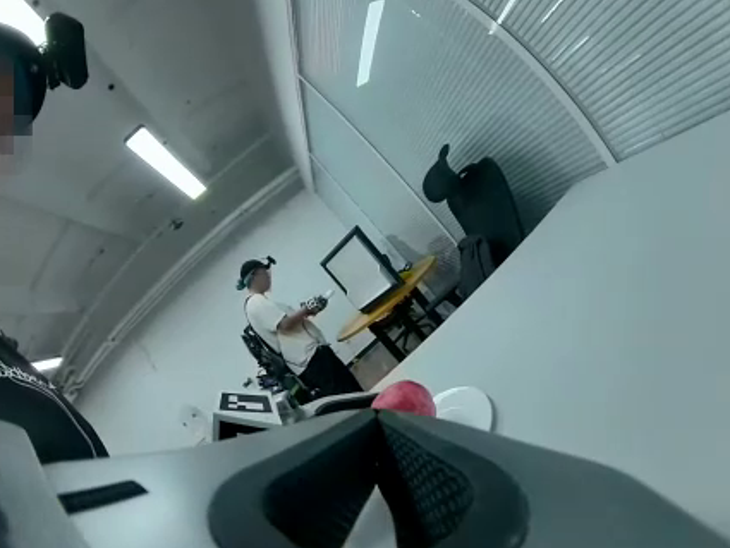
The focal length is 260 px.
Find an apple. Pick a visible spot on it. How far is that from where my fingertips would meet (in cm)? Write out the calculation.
Where the fingertips would meet: at (368, 408), depth ≈ 10.7 cm
Apple: at (407, 399), depth ≈ 26.5 cm
Forward = object depth - fingertip depth = 26.5 - 10.7 = 15.8 cm
Right of the fingertips ≈ 3.2 cm
Down from the fingertips ≈ 6.9 cm
Straight-line distance = √(forward² + right² + down²) = √(15.8² + 3.2² + 6.9²) = 17.5 cm
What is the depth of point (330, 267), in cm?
176.7
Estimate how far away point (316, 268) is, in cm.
396.5
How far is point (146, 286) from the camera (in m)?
3.447
